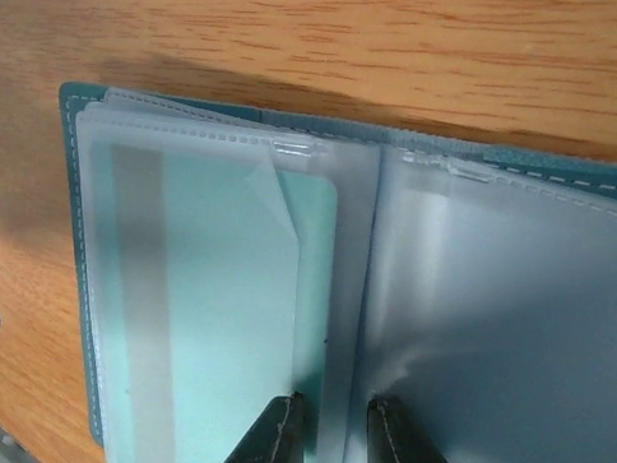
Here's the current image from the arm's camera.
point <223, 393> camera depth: 4.0 inches
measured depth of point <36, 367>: 7.6 inches
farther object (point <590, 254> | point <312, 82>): Point <312, 82>
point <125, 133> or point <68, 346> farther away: Point <68, 346>
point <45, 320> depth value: 7.0 inches
